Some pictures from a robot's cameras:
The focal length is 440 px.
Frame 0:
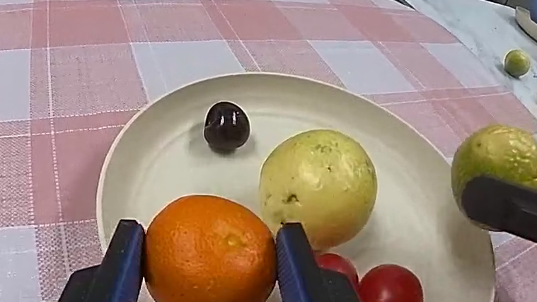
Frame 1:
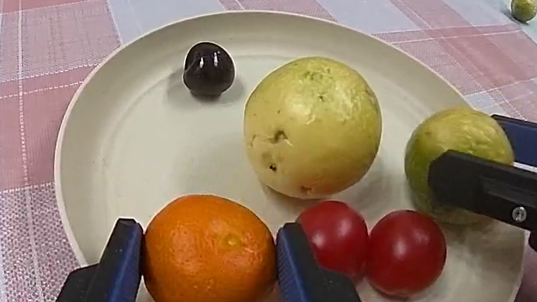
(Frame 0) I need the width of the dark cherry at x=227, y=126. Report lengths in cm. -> 2.5 cm
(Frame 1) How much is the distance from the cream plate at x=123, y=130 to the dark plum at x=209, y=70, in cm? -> 4.9 cm
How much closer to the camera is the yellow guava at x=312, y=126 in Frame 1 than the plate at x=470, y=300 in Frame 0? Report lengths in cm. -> 2.8 cm
